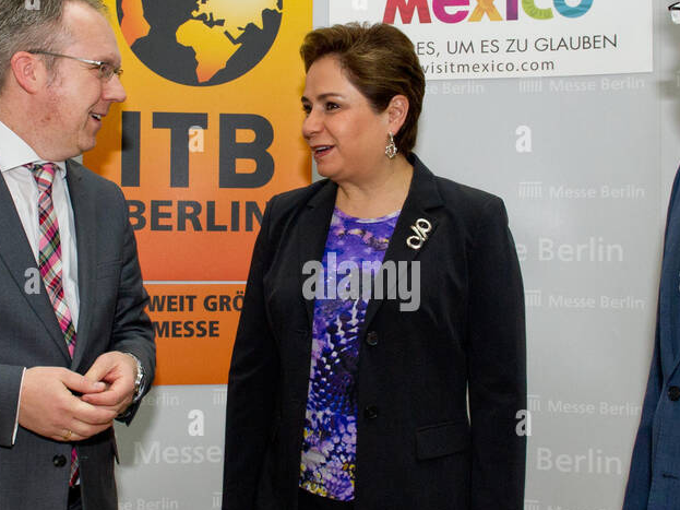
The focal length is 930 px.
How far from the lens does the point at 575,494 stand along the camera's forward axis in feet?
10.6

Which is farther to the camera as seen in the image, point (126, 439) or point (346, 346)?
point (126, 439)

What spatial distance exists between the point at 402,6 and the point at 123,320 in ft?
5.63

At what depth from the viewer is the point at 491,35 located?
3390mm

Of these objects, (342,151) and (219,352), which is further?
(219,352)

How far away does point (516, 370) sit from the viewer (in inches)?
90.4

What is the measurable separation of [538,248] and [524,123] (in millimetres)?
448

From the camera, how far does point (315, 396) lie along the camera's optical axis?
2.29 m

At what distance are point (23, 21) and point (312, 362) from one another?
1039 mm

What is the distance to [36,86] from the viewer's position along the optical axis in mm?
2177

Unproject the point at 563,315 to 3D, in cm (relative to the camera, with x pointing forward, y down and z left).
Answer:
(330, 22, -80)

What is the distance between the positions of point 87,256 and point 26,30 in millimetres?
534

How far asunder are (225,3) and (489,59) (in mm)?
961

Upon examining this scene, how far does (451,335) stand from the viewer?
228 cm

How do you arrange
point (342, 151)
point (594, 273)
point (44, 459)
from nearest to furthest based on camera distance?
point (44, 459) < point (342, 151) < point (594, 273)

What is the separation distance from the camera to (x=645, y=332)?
3.21 meters

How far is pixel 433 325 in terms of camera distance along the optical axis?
7.45 ft

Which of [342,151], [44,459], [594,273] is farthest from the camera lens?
[594,273]

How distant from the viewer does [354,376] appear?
225cm

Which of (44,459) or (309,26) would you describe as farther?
(309,26)

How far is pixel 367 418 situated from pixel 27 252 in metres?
0.85

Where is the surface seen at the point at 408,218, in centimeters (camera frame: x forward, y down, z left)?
(236, -9, -17)

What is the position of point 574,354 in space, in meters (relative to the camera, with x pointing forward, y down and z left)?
(3.28, 0.36, -0.84)
